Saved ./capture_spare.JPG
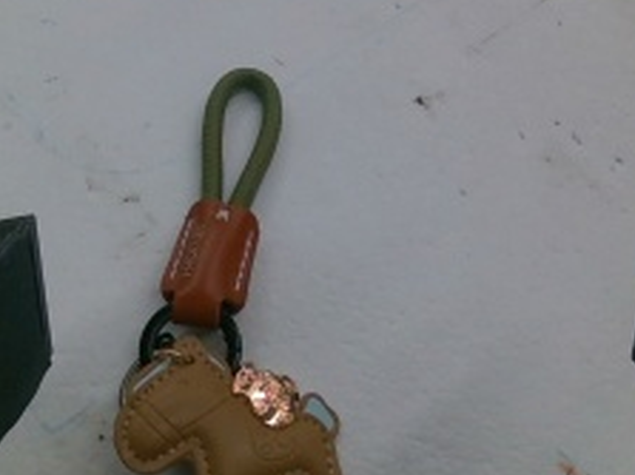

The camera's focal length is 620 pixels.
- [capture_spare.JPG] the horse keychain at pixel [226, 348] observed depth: 16.9 cm
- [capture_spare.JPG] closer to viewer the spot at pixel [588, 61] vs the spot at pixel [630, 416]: The spot at pixel [630, 416]
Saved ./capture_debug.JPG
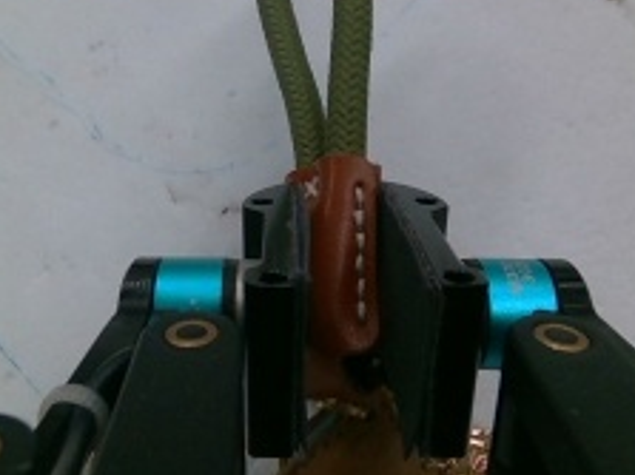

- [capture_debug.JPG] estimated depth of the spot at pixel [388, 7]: 16.8 cm
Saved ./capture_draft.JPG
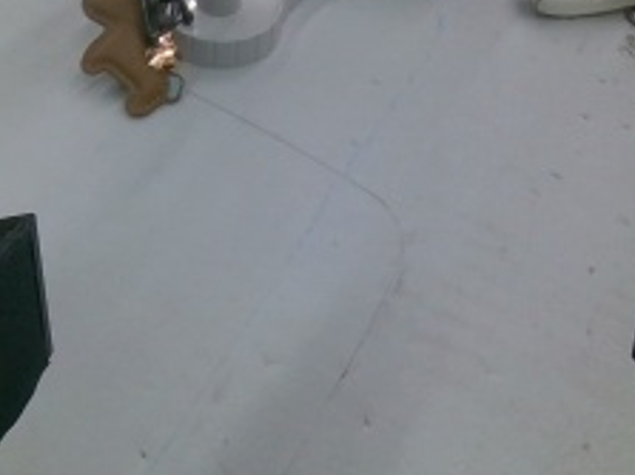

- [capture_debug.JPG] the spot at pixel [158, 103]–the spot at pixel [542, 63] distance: 10.0 cm
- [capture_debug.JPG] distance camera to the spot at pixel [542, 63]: 15.8 cm
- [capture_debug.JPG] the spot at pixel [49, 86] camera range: 16.7 cm
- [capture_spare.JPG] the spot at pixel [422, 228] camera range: 20.5 cm
